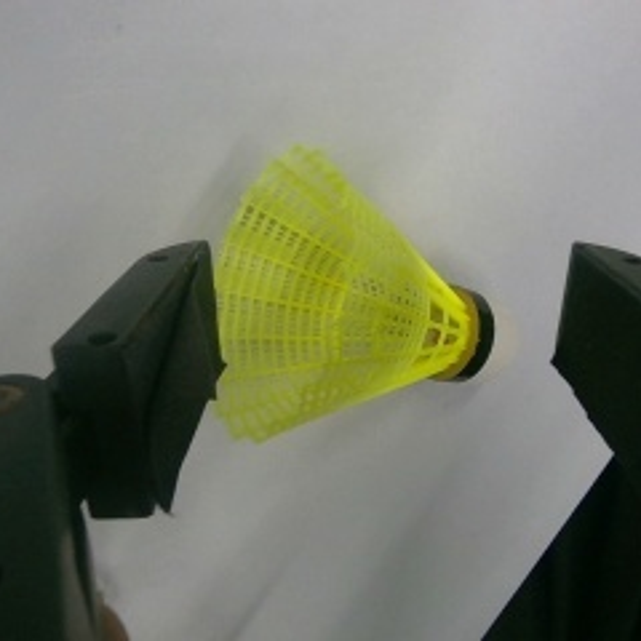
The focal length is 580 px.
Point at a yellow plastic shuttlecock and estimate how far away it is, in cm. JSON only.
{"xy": [345, 324], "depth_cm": 15.6}
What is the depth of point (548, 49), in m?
0.167
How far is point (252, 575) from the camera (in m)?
0.178
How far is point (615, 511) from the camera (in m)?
0.265
